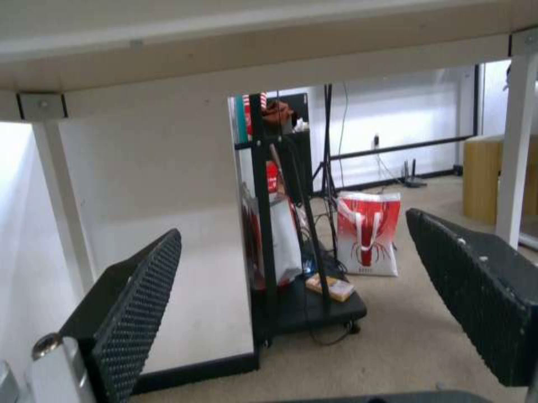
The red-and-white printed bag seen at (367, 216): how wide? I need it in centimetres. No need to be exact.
approximately 27 cm
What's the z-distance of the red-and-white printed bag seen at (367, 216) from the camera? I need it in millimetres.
approximately 1350 mm
